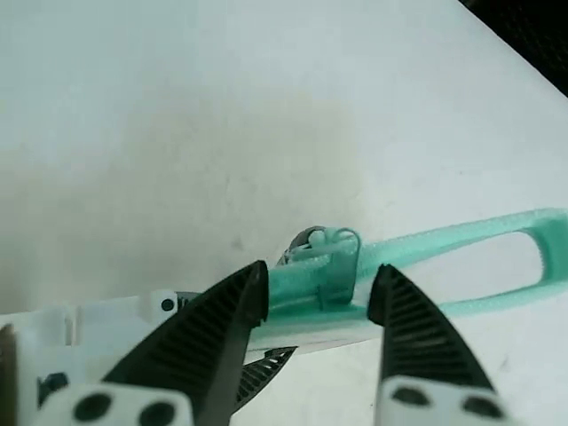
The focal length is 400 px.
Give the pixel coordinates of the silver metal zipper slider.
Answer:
(330, 259)

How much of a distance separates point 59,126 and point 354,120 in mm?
242

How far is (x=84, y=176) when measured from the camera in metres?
0.318

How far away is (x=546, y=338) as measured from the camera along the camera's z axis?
0.332 m

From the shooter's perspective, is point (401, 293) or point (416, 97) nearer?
point (401, 293)

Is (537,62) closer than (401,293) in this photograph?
No

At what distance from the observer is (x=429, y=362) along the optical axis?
0.086 metres

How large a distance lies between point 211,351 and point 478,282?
0.299 metres

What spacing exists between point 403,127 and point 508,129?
97mm

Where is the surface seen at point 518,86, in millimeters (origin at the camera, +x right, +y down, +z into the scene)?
(206, -116, 366)

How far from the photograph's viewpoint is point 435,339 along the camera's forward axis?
94mm

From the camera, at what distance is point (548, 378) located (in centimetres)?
32.7

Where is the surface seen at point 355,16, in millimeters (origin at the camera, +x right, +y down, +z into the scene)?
(57, -177, 362)

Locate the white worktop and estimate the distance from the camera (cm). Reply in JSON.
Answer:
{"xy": [178, 106], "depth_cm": 33.4}

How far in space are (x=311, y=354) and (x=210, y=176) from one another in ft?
0.541

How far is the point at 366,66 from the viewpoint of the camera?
35.6 cm

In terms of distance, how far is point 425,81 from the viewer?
1.178 feet

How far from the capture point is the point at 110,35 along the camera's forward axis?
337mm
